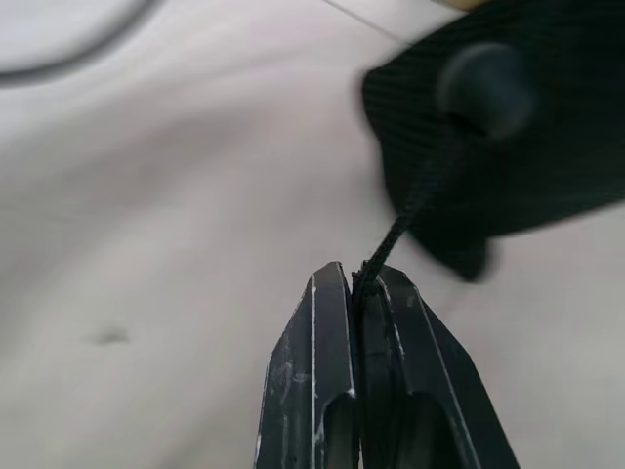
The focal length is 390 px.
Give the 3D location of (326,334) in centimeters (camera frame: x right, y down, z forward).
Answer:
(0.3, 1.7, 6.5)

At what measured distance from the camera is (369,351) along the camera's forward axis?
67 millimetres

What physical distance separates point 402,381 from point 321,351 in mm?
13

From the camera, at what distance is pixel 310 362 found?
0.061 m

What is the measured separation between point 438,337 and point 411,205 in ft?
0.082

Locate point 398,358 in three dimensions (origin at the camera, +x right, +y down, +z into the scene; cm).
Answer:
(1.4, 2.0, 6.3)

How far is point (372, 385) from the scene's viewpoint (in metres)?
0.065

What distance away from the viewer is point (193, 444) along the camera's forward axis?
0.294ft

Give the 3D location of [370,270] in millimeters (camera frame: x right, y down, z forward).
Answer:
(12, 7, 78)

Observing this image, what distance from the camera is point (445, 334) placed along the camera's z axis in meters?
0.068

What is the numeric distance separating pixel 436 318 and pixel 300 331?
0.083 feet

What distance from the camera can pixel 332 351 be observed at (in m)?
0.062

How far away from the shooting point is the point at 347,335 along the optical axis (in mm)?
65

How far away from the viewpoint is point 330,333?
0.214 ft

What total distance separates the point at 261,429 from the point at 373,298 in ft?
0.101

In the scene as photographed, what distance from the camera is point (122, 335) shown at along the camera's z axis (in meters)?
0.116
